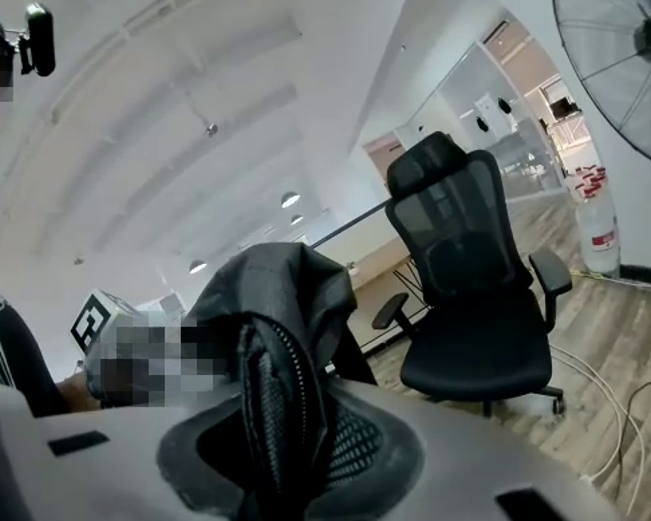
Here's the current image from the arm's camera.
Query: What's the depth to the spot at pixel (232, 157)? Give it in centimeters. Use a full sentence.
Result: In camera coordinates, the spot at pixel (232, 157) has a depth of 361.7 cm.
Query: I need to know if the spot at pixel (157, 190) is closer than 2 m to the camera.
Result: Nope
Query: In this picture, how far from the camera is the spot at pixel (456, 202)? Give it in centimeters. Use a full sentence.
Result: The spot at pixel (456, 202) is at a depth of 77.8 cm.
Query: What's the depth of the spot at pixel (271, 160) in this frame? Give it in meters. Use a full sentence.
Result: The estimated depth of the spot at pixel (271, 160) from the camera is 4.294 m.
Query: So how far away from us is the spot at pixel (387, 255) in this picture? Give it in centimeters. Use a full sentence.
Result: The distance from the camera to the spot at pixel (387, 255) is 122.3 cm.
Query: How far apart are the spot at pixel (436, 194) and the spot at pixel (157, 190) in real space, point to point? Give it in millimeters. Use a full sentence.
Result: The distance from the spot at pixel (436, 194) to the spot at pixel (157, 190) is 4429 mm.
